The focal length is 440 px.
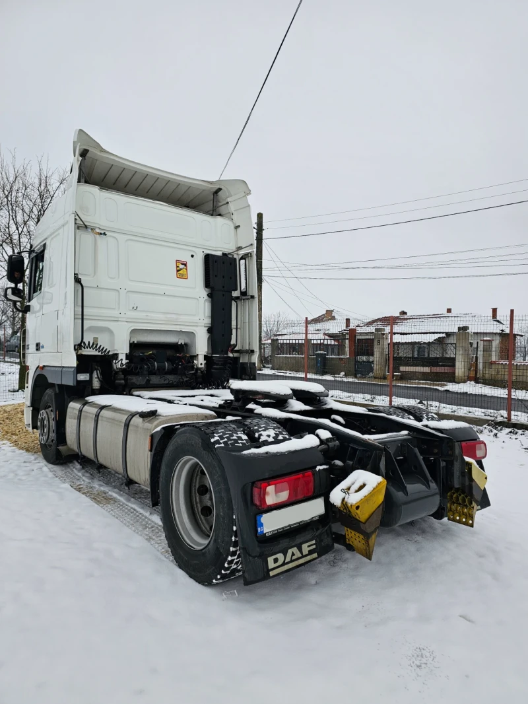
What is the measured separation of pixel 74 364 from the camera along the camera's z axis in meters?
4.77

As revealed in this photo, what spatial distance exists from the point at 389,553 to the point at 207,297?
3.88m

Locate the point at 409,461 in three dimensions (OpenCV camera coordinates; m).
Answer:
(1.00, 0.76, 3.04)

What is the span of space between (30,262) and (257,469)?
17.9 feet

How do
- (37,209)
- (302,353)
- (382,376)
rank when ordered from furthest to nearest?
(302,353), (382,376), (37,209)

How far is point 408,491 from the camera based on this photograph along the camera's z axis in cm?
276

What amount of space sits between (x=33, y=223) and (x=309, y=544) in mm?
15789

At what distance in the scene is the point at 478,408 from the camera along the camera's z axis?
31.2 feet

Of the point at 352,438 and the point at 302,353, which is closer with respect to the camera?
the point at 352,438

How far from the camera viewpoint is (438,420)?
138 inches

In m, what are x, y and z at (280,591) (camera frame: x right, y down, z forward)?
(0.10, 1.45, 2.67)

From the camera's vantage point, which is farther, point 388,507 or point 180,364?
point 180,364

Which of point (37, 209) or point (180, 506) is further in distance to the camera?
point (37, 209)

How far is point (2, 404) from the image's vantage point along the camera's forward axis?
12164mm

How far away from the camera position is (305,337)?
1099 centimetres

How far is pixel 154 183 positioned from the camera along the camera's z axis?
19.1ft

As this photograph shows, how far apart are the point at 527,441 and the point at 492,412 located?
2032 mm

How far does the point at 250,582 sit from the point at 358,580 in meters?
0.85

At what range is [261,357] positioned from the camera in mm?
26922

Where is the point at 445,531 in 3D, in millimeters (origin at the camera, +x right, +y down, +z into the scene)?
(1429, 1408, 3463)

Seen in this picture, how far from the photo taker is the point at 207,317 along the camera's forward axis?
5.86 meters

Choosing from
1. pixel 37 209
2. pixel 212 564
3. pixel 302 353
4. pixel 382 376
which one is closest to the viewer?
pixel 212 564

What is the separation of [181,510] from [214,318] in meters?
3.28
